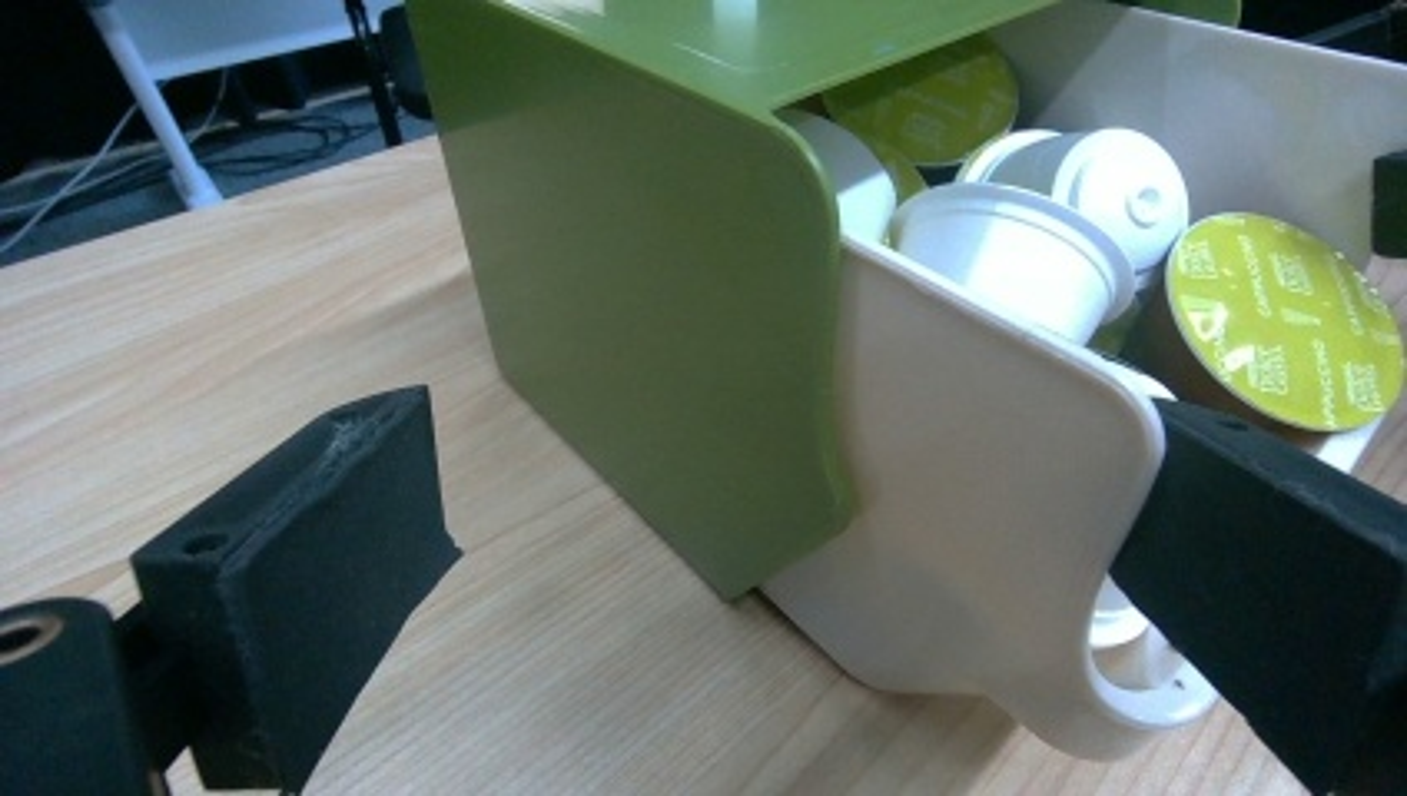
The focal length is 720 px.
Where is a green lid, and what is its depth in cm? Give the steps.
Location: (1285, 326)
Edges: (1191, 228), (1379, 416)
Size in pixels = √((1379 - 1191)² + (416 - 228)²) = 266 px
Physical size ≈ 5.1 cm
Depth = focal length · physical size / size in pixels = 720 · 5.1 / 266 = 13.8 cm
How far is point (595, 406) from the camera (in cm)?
19.2
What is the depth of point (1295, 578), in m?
0.06
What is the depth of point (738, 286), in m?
0.12
